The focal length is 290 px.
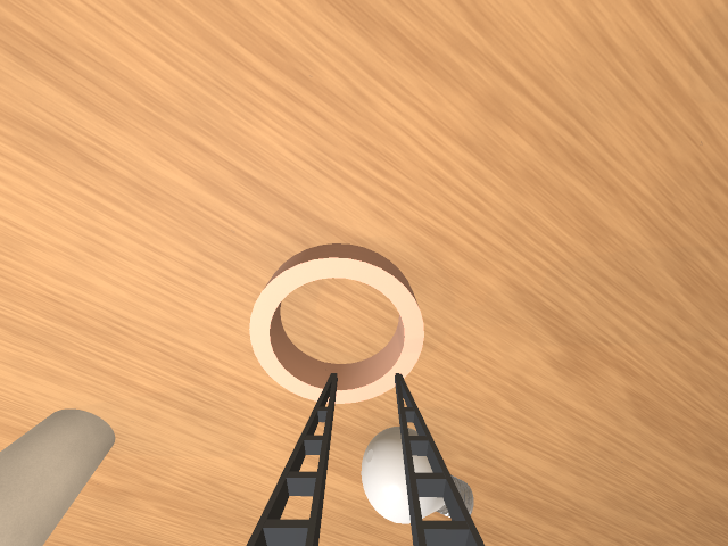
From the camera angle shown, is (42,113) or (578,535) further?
(578,535)

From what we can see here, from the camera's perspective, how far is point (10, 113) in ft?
0.455

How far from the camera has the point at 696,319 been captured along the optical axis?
0.627 ft

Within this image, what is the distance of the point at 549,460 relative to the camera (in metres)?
0.244

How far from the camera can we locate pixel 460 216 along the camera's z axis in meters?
0.162

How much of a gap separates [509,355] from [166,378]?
23.9 cm

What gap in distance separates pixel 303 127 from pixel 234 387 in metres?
0.178

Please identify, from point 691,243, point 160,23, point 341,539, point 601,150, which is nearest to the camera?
point 160,23

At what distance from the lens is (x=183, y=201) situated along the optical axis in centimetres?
15.6

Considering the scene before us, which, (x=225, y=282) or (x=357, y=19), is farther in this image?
(x=225, y=282)

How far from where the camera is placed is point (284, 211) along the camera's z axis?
0.522ft

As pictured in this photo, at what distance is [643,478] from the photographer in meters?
0.255

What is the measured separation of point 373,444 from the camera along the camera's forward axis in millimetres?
202

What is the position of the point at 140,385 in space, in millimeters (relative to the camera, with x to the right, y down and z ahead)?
(-158, 79, 205)

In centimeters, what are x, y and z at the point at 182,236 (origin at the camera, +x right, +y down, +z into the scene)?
(-10.2, -2.1, 16.3)

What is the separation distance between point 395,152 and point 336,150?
0.099ft

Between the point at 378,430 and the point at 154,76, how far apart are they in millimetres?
257
